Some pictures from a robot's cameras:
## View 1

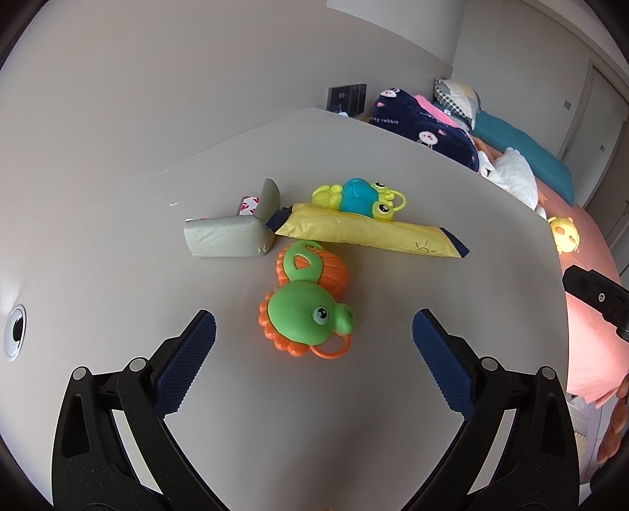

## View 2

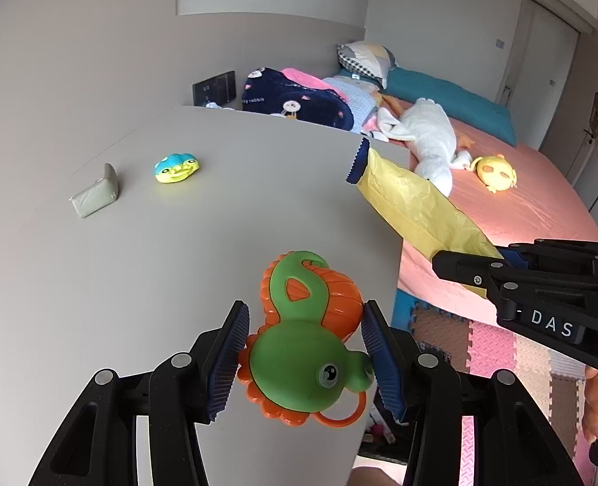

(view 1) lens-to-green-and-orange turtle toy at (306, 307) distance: 12 centimetres
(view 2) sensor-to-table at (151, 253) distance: 23 centimetres
